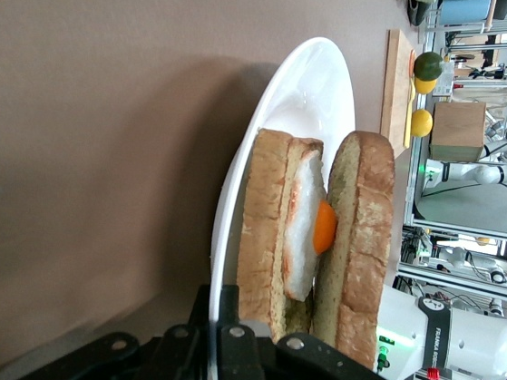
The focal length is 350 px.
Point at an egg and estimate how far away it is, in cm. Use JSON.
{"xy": [307, 223], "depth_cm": 19.0}
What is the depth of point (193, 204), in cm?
16.5
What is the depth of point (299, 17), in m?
0.248
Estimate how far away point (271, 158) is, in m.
0.154
